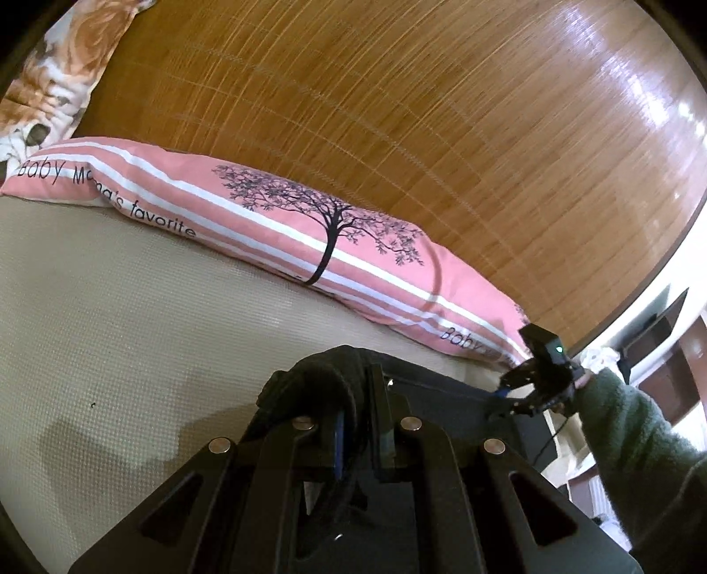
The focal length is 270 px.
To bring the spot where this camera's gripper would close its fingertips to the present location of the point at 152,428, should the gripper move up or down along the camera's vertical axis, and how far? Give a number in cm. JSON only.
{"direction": "down", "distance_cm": 5.0}

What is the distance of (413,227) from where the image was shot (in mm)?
351

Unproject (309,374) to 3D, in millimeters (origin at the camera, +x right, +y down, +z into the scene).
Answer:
(-17, 29, 100)

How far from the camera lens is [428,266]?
1.052ft

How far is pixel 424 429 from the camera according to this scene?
7.4 centimetres

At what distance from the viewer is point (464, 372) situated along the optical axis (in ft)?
1.334

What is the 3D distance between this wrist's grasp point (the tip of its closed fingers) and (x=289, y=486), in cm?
8.1

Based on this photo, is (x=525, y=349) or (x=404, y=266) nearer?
(x=404, y=266)

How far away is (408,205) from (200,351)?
1.236 ft

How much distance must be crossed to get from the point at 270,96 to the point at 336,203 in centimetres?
18.9

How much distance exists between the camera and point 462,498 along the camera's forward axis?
46 millimetres

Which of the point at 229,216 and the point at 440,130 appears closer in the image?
the point at 229,216

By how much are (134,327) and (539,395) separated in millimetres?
476

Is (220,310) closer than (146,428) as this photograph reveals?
No

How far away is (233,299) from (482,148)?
40.8cm

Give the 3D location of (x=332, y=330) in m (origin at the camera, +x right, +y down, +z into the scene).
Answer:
(-0.023, 0.034, 0.282)

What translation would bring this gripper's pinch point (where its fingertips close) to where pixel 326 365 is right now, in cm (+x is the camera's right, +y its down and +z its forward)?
(-1.1, -0.9, -2.8)

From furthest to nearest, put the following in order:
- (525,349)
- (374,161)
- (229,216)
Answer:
(525,349)
(374,161)
(229,216)

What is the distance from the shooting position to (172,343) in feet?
0.553

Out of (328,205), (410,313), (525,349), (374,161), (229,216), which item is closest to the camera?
(229,216)

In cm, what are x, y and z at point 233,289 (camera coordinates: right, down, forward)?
(-11.1, -0.8, 23.2)

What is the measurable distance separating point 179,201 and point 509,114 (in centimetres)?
45.2

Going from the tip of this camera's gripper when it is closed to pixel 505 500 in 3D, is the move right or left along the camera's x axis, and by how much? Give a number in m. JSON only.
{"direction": "right", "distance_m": 0.036}

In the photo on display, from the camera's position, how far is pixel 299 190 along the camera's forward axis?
0.265m

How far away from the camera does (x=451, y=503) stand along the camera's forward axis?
4.5 cm

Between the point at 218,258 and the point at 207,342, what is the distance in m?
0.091

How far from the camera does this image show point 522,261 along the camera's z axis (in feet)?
1.728
